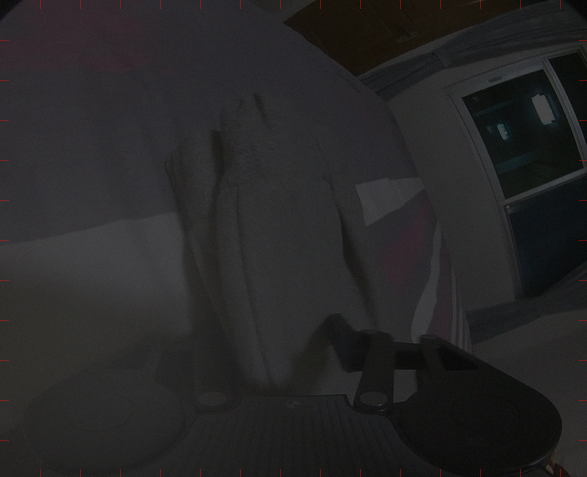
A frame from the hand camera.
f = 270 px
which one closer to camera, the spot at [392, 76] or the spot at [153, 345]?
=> The spot at [153, 345]
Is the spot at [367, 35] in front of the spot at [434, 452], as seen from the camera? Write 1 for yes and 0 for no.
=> 0
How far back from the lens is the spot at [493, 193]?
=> About 1.51 m
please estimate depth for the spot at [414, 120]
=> About 1.59 m
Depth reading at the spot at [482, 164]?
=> About 1.50 m
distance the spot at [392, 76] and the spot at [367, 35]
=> About 0.47 m
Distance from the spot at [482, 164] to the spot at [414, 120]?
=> About 0.58 m
